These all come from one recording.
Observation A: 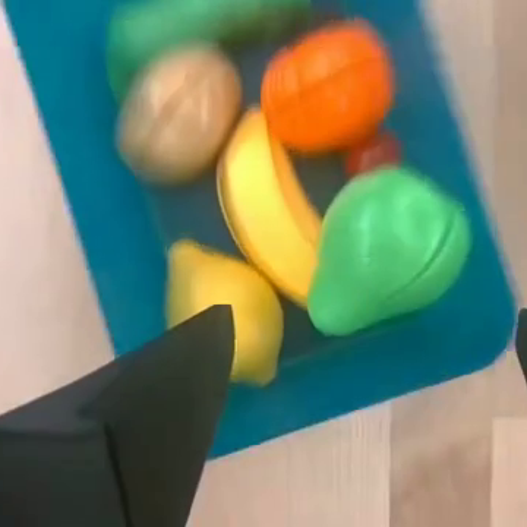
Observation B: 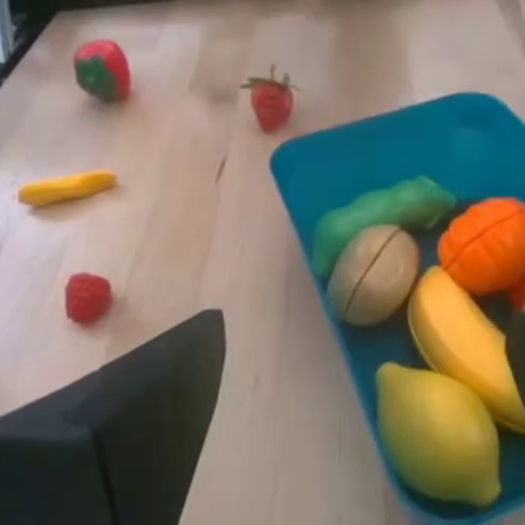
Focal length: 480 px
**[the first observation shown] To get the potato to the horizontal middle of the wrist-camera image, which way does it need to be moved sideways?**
Right

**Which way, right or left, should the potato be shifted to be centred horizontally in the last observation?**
Left

